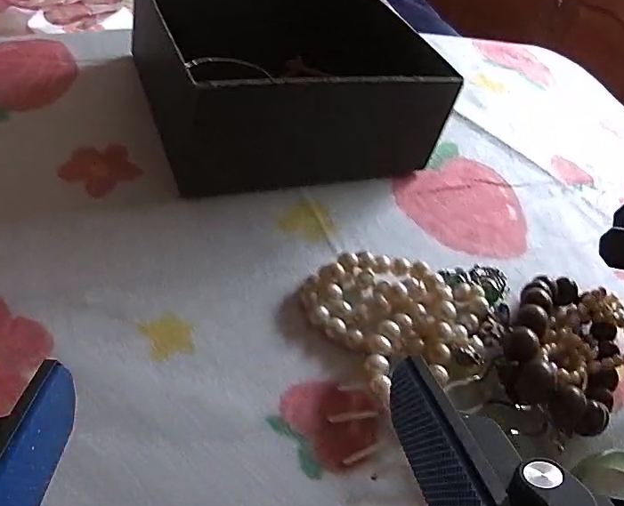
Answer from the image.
Between the spot at pixel <79, 63> and the spot at pixel <588, 423>, the one lying at greater depth is the spot at pixel <79, 63>.
The spot at pixel <569, 146> and the spot at pixel <149, 390> are 31.3 cm apart.
From the lens, the spot at pixel <149, 390> is about 16.5 cm away.
In this image, the spot at pixel <569, 146> is behind the spot at pixel <421, 157> by roughly 8.0 cm.
